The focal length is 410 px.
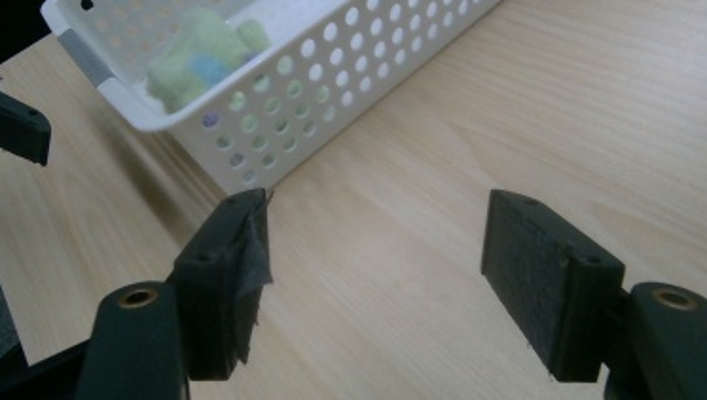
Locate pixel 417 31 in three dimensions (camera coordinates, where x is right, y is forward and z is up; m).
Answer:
(0.039, 0.250, 0.103)

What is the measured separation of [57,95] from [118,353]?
40.1 centimetres

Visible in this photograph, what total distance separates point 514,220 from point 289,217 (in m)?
0.159

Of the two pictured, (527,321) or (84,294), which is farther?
(84,294)

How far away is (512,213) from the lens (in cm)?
9.0

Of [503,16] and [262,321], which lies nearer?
[262,321]

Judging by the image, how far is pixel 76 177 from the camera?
0.951 ft

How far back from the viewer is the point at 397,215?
21.8cm

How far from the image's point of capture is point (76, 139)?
314mm

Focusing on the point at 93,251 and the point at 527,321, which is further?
the point at 93,251

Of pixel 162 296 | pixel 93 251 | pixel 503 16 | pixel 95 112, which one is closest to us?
pixel 162 296

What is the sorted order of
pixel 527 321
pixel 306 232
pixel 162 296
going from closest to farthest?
pixel 162 296 → pixel 527 321 → pixel 306 232

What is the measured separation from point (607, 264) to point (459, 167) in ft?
0.525

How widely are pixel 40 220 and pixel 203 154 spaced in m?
0.168

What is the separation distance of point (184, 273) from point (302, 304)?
142mm

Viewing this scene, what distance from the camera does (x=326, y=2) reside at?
345mm

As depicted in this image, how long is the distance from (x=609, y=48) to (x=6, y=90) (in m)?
0.510

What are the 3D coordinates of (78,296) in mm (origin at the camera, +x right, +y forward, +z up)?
(-160, 232, -56)

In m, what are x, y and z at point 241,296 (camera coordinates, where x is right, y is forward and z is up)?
(-0.020, 0.074, -0.017)

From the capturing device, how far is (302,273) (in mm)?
210

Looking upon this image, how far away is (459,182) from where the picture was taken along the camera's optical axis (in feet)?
0.725

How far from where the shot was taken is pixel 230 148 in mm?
203

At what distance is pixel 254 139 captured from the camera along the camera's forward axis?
0.691ft
